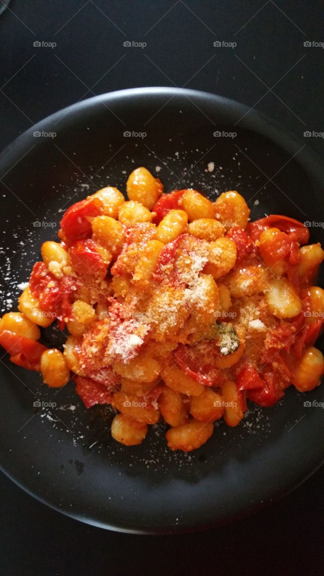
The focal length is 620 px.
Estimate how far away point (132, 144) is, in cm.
36.4
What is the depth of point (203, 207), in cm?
34.5
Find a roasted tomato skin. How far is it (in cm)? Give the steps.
Pixel: (282, 225)
Endpoints: (247, 224), (308, 231)
Size in the image = sqrt((308 - 247)^2 + (231 - 224)^2) = 61 px
Physical size: about 3.5 cm
Distance from the camera = focal length * physical size / size in the image = 620 * 3.5 / 61 = 35.6 cm
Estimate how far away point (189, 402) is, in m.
0.348
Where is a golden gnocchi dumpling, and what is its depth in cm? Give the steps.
Pixel: (189, 435)
Endpoints: (167, 442), (213, 428)
Size in the image = sqrt((213 - 167)^2 + (442 - 428)^2) = 48 px
Physical size: about 2.7 cm
Distance from the camera = focal length * physical size / size in the image = 620 * 2.7 / 48 = 34.9 cm
